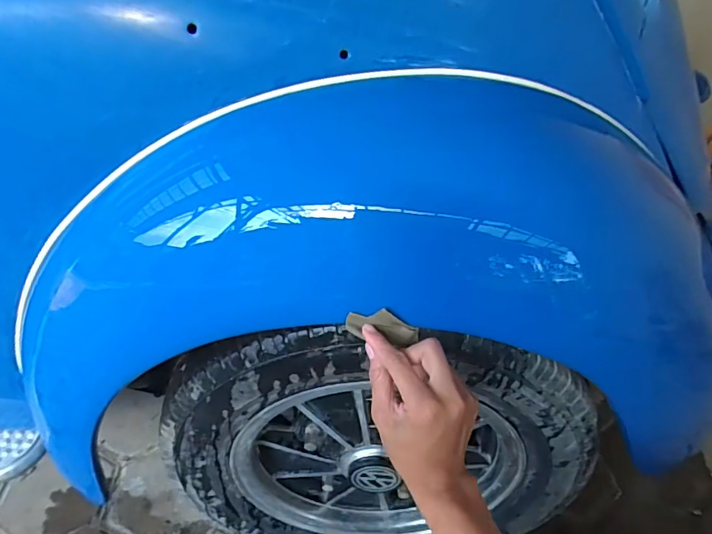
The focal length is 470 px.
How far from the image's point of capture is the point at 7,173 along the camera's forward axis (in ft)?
1.413

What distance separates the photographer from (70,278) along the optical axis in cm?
51.5

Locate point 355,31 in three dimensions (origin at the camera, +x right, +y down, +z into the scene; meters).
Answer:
(0.000, -0.207, 0.411)

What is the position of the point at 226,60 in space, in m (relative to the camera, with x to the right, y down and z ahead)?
(-0.112, -0.178, 0.404)

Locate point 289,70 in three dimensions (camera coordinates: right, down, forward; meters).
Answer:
(-0.059, -0.173, 0.412)

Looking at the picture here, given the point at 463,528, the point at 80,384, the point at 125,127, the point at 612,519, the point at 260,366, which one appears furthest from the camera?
the point at 612,519

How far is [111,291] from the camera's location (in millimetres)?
574

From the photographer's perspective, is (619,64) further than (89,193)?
Yes

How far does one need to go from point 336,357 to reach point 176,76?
0.309 meters

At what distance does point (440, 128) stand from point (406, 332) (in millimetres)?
307

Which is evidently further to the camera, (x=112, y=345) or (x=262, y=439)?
(x=262, y=439)

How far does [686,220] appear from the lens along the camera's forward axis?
56.9 cm

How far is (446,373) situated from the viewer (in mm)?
373

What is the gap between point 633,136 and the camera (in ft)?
1.855

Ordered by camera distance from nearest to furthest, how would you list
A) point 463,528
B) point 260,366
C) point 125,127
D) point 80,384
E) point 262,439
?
point 463,528 → point 125,127 → point 260,366 → point 80,384 → point 262,439

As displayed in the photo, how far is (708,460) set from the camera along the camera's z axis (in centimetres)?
101.9

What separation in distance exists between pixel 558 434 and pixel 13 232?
0.648 metres

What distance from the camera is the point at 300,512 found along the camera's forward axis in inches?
30.10

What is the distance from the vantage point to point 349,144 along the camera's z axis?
23.71 inches

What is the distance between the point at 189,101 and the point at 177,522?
2.603 feet

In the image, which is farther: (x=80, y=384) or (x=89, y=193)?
(x=80, y=384)

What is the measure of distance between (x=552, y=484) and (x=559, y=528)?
0.311m

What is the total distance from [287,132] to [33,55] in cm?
25.8
